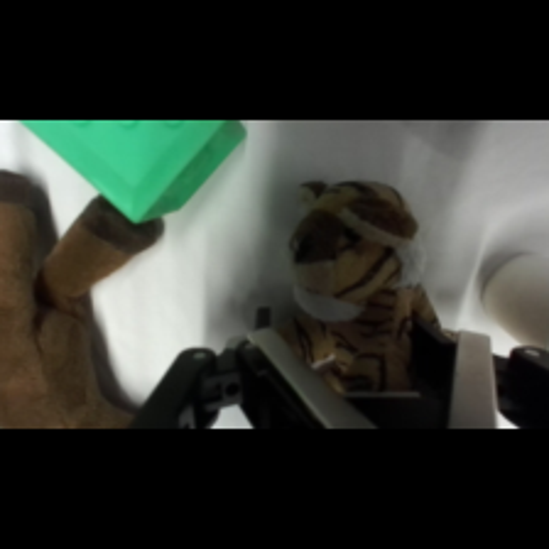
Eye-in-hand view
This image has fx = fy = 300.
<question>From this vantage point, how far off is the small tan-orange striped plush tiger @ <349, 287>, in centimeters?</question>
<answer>10.8 centimeters</answer>
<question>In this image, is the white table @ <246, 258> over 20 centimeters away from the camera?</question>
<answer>no</answer>
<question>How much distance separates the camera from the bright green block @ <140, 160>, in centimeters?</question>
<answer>10.4 centimeters</answer>
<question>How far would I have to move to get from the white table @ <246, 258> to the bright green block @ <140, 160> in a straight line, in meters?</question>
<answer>0.073 meters</answer>
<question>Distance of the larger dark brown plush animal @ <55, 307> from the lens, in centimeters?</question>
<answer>15.0 centimeters</answer>
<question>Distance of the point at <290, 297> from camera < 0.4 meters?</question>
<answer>yes</answer>
